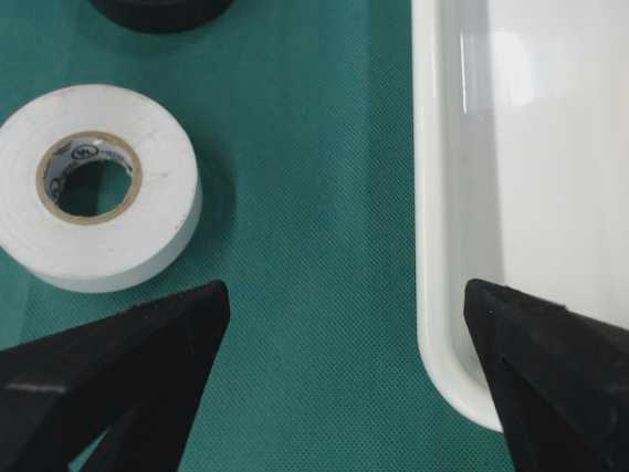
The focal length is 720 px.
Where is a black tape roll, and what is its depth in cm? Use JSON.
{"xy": [140, 17], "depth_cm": 28.5}
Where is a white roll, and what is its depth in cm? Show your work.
Pixel: (74, 126)
Edges: (100, 85), (100, 292)
Apparent size = 292 - 85 = 207 px
True size ≈ 7.7 cm
Depth = focal length × true size / apparent size = 720 × 7.7 / 207 = 26.8 cm
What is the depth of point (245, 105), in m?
0.290
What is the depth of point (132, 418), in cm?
12.6
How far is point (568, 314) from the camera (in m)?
0.121
